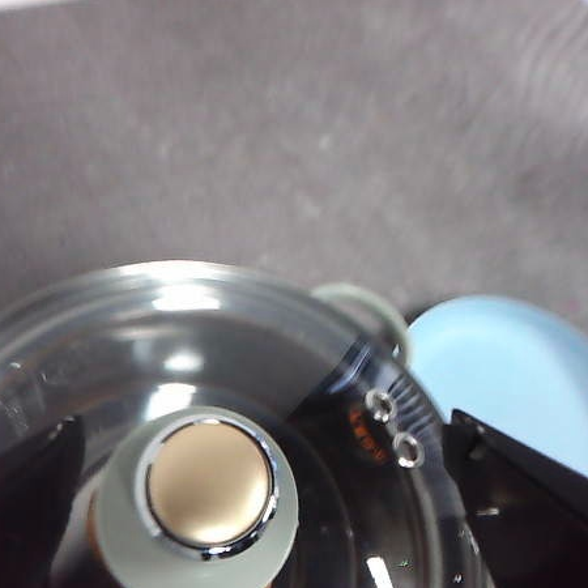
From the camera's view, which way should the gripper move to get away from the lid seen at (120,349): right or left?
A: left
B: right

B

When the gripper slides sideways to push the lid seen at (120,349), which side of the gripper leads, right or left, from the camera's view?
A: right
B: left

B

